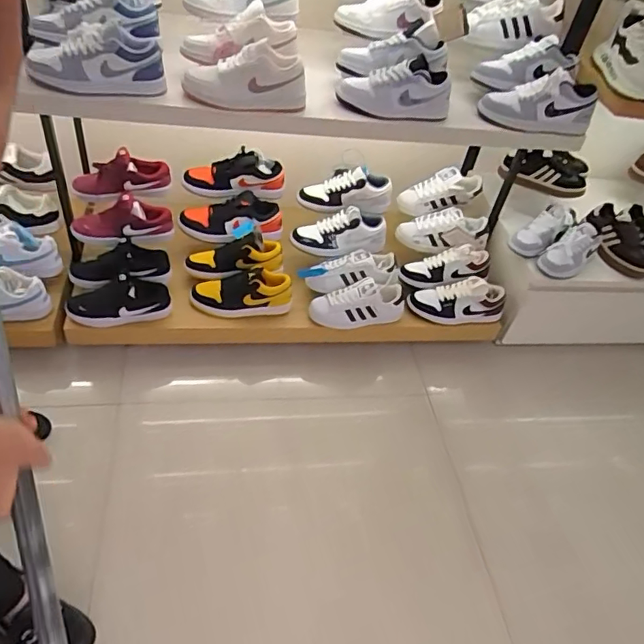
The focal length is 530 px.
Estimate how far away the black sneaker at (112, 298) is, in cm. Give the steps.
Edge pixels: (65, 309), (169, 292)
Physical span across the view: about 25.9 cm
Span in the image = sqrt((169 - 65)^2 + (309 - 292)^2) = 105 px
Depth = focal length * physical span / span in the image = 530 * 25.9 / 105 = 130.7 cm
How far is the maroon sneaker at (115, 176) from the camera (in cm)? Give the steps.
Edge pixels: (73, 180), (170, 169)
Physical span across the view: about 25.7 cm
Span in the image = sqrt((170 - 73)^2 + (180 - 169)^2) = 98 px
Depth = focal length * physical span / span in the image = 530 * 25.7 / 98 = 139.0 cm
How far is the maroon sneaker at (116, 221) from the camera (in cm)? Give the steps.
Edge pixels: (71, 224), (172, 214)
Physical span across the view: about 26.1 cm
Span in the image = sqrt((172 - 71)^2 + (224 - 214)^2) = 101 px
Depth = focal length * physical span / span in the image = 530 * 26.1 / 101 = 137.0 cm
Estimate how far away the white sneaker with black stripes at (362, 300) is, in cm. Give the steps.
Edge pixels: (308, 312), (403, 297)
Physical span across the view: about 26.4 cm
Span in the image = sqrt((403 - 308)^2 + (312 - 297)^2) = 96 px
Depth = focal length * physical span / span in the image = 530 * 26.4 / 96 = 145.8 cm
